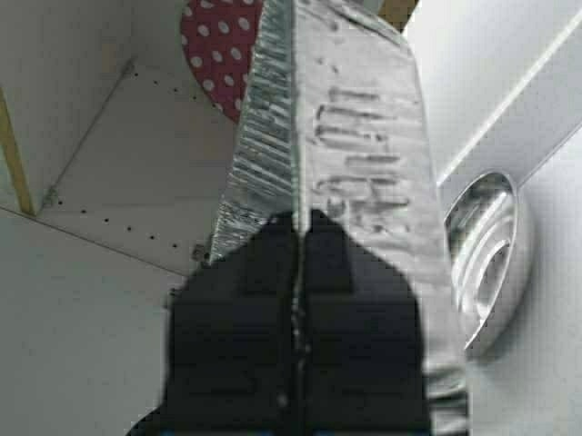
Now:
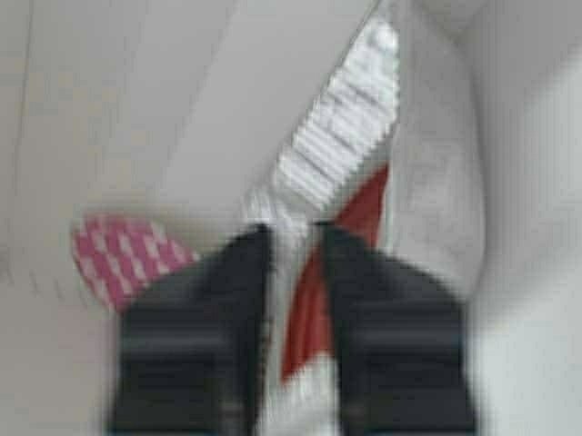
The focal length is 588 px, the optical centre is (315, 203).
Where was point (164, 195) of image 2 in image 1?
out of view
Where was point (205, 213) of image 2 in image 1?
out of view
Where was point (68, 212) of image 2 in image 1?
out of view
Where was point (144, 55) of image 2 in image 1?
out of view
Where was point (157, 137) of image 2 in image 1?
out of view
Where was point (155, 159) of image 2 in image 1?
out of view
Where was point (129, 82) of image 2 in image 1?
out of view
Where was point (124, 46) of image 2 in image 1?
out of view
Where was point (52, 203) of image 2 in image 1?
out of view
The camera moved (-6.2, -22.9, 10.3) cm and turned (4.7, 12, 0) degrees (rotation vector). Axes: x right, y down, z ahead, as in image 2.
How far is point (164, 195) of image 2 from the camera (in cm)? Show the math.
In image 1: out of view, so can't triangulate
Estimated depth ≈ 59.3 cm
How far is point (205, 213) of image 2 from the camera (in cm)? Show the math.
In image 1: out of view, so can't triangulate
Estimated depth ≈ 60.5 cm
